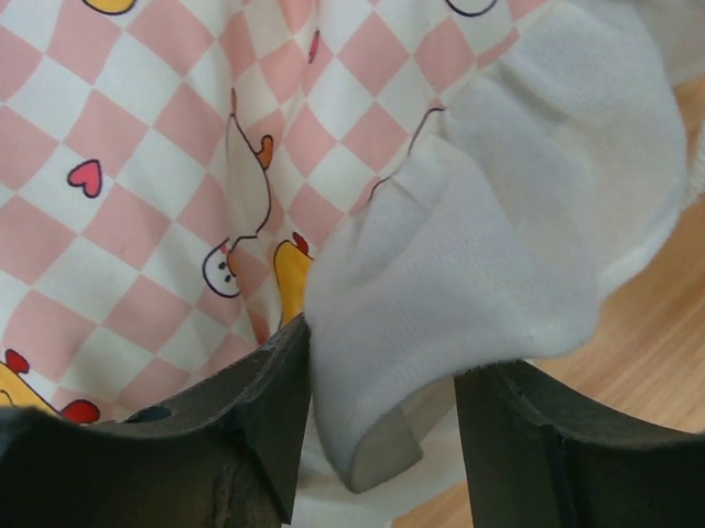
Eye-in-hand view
Q1. Looking at this photo, is the surface at column 534, row 334 or the surface at column 472, row 47 farther from where the picture was taken?
A1. the surface at column 472, row 47

Q2. What distance is the surface at column 215, row 199 from the camera at? Round it.
A2. ~0.13 m

Q3. Is the surface at column 23, row 81 farther from the camera than the surface at column 274, row 179, or is it the other way around?
A3. the surface at column 274, row 179

Q4. Quick one: depth of the surface at column 632, row 26? Round it.
A4. ~0.13 m

Q5. The surface at column 23, row 81 is how far from the surface at column 215, row 199? Round it.
A5. ~0.05 m

